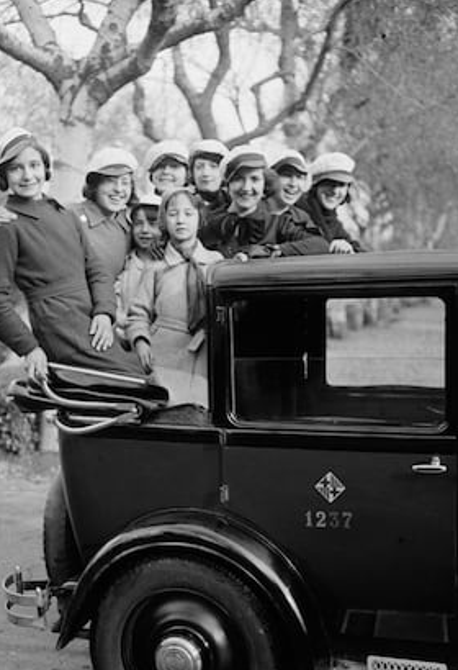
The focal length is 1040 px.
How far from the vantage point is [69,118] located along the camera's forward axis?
142 inches

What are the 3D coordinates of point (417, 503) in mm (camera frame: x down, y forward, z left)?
(565, 3505, -633)

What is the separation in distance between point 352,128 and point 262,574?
166cm

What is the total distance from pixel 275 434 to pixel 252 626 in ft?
2.15

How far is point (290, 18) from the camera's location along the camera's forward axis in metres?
3.63

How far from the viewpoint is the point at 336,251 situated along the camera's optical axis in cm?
372

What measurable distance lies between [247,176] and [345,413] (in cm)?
93

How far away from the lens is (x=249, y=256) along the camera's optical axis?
3768 mm

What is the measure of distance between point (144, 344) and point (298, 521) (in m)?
0.81

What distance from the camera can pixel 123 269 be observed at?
145 inches

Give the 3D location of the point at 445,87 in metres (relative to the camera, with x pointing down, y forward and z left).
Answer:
(-0.86, 3.67, -0.75)

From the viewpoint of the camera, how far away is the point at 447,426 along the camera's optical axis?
3491 millimetres

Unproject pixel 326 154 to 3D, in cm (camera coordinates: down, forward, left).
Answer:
(-64, 372, -34)

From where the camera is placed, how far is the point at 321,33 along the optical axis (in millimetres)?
3641

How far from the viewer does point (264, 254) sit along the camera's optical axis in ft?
12.4

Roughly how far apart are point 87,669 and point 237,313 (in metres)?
1.45

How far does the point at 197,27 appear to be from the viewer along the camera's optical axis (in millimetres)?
3606

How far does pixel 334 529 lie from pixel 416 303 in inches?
32.8
